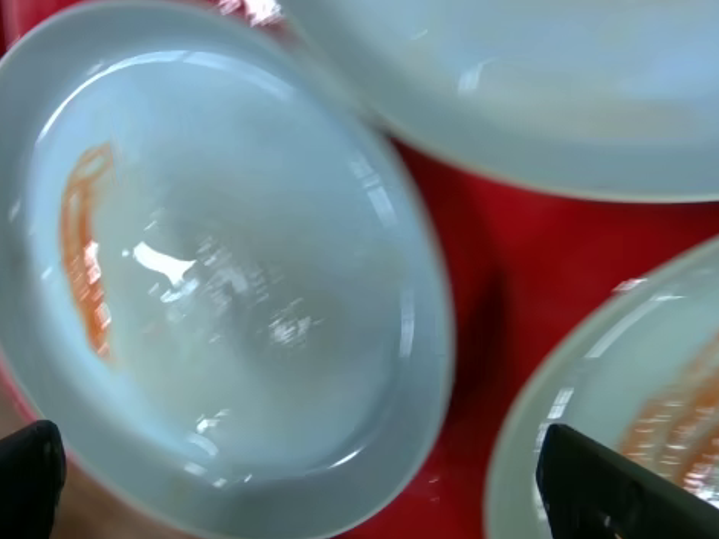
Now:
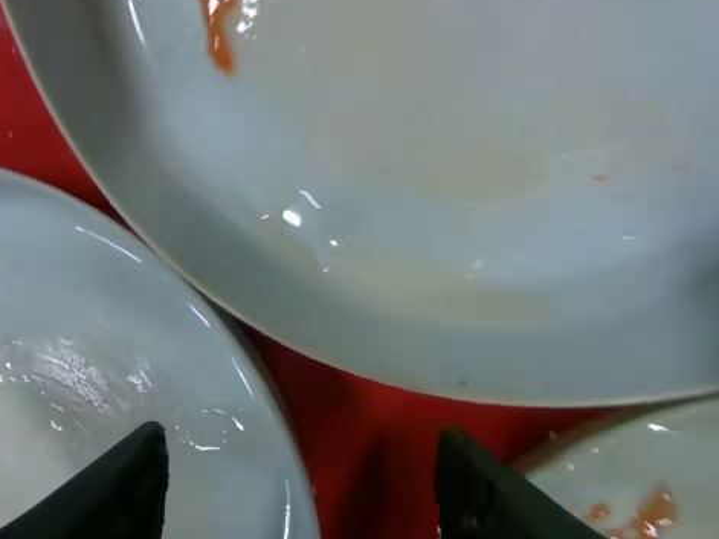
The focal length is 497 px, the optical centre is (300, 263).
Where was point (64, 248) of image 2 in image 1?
[221, 87]
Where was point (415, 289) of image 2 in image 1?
[559, 107]
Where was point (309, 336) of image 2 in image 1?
[454, 149]
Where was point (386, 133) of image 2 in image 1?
out of view
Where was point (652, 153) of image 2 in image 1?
out of view
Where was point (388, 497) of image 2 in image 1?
[509, 323]
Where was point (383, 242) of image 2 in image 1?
[530, 61]
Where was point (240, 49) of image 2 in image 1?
out of view
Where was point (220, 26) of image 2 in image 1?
out of view
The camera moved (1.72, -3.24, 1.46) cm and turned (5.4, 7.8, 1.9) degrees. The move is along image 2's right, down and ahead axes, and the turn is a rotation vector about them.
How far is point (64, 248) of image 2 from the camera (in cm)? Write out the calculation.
Same point in image 1: (221, 87)
Lens distortion: small
With the camera's turn undone = (221, 87) rotated by (-5.4, -7.8, -1.9) degrees = (148, 137)
Shift in y = 137 - 248 = -111 px
Pixels from centre = 137 - 263 = -126 px
Depth = (focal length * move down - pixels from centre * move ahead) / shift = (497 * (-3.24) - (-126) * 1.46) / (-111) = (-1610.28 - (-183.96)) / (-111) = -1426.32 / (-111) = 12.8 cm
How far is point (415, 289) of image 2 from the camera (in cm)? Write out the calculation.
Same point in image 1: (559, 107)
Lens distortion: small
With the camera's turn undone = (559, 107) rotated by (-5.4, -7.8, -1.9) degrees = (469, 158)
Shift in y = 158 - 289 = -131 px
Pixels from centre = 158 - 263 = -105 px
Depth = (focal length * move down - pixels from centre * move ahead) / shift = (497 * (-3.24) - (-105) * 1.46) / (-131) = (-1610.28 - (-153.3)) / (-131) = -1456.98 / (-131) = 11.1 cm
